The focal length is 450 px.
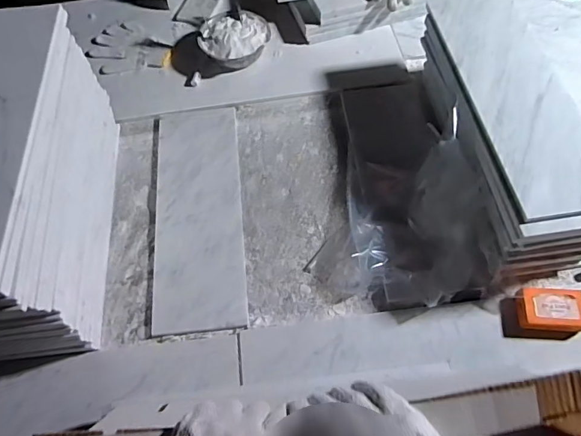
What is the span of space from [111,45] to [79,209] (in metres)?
0.516

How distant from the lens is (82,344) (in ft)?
2.147

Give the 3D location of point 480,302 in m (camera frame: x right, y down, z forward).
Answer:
(0.303, 0.135, 0.701)

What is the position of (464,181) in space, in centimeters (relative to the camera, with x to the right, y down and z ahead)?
(27.3, -5.5, 70.3)

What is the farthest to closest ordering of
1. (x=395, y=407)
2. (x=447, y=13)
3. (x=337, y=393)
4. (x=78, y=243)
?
1. (x=447, y=13)
2. (x=78, y=243)
3. (x=337, y=393)
4. (x=395, y=407)

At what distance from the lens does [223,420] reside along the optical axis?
1.280ft

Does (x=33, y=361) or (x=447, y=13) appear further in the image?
(x=447, y=13)

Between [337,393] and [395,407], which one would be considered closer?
[395,407]

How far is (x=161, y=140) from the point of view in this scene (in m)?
0.894

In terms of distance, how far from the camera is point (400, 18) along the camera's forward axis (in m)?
1.023

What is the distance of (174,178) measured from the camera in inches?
33.29

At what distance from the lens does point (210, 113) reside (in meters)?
0.923

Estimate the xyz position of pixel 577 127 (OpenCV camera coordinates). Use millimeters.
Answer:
(423, -131, 666)

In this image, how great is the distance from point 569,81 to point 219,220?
2.367 ft

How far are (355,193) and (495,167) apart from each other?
0.787 ft

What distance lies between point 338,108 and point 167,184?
37.4cm

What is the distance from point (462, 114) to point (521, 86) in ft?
0.334

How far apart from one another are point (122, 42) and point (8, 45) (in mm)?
423

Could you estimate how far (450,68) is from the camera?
0.761m

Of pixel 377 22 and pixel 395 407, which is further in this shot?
pixel 377 22

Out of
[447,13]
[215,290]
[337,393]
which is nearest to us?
[337,393]

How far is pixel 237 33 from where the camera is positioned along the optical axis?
38.00 inches

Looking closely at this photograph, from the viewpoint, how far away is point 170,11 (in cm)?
107.4
